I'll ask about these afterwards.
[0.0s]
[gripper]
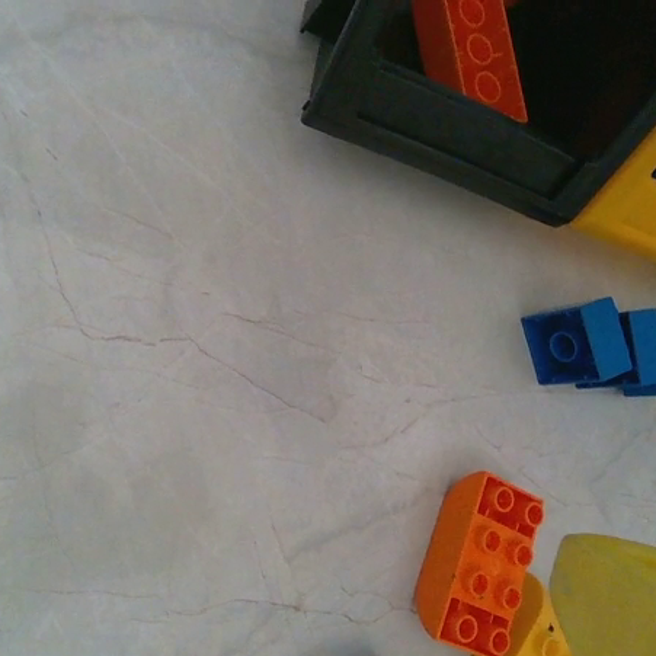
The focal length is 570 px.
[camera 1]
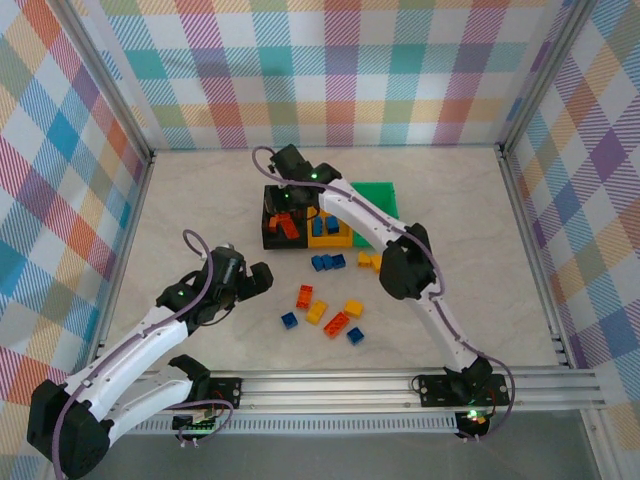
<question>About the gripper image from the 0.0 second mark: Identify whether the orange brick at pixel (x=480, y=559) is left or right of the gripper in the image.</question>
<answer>Easy: right.</answer>
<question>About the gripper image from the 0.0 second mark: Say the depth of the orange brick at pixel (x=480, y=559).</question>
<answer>Estimated at 21.0 cm.</answer>
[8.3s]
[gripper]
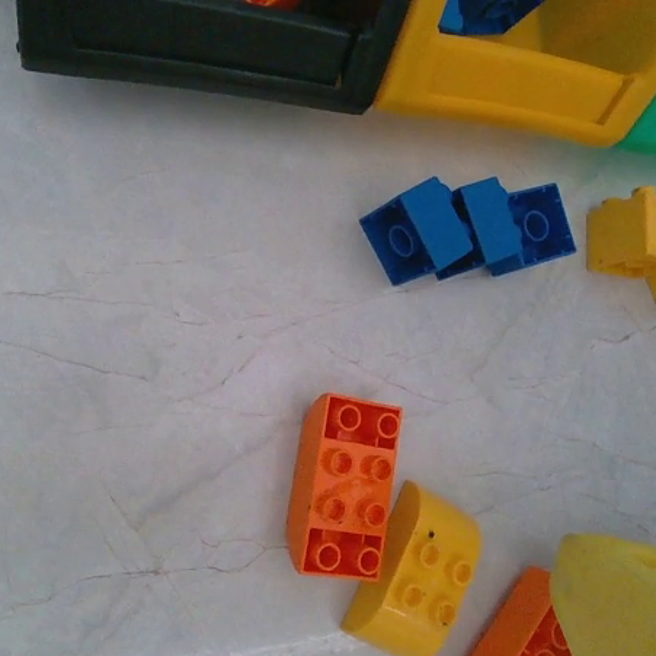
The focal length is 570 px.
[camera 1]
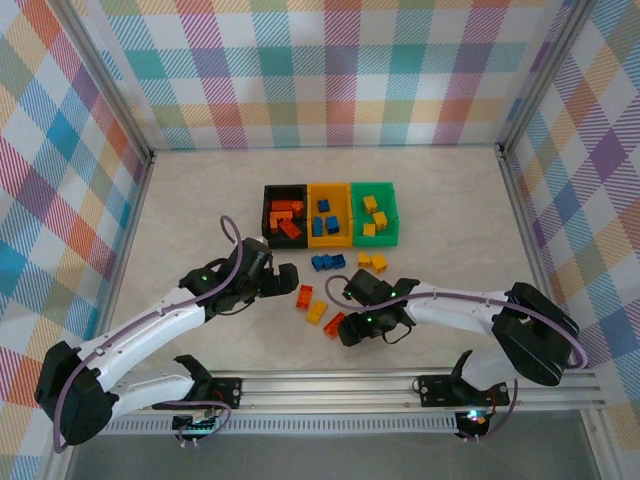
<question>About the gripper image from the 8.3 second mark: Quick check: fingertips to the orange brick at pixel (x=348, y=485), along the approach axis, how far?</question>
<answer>About 9.3 cm.</answer>
